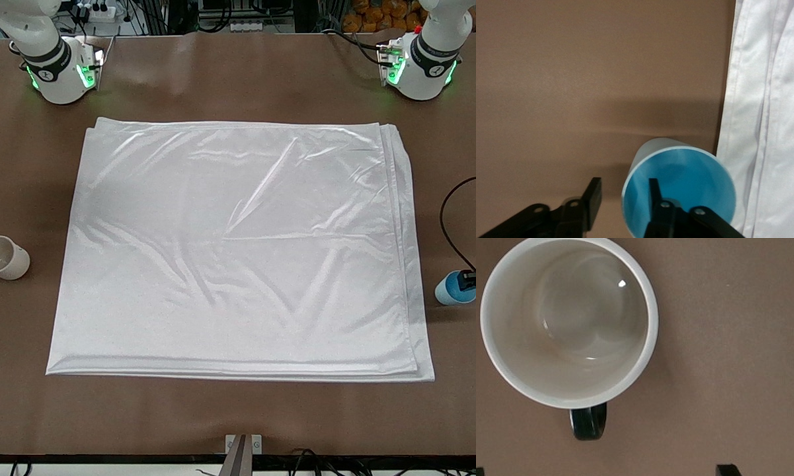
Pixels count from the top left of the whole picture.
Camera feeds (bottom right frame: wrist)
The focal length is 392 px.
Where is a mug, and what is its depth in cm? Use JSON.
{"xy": [569, 319], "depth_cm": 29.3}
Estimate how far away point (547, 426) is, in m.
0.304
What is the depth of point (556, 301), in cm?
29.2
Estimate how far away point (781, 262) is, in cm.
28.0
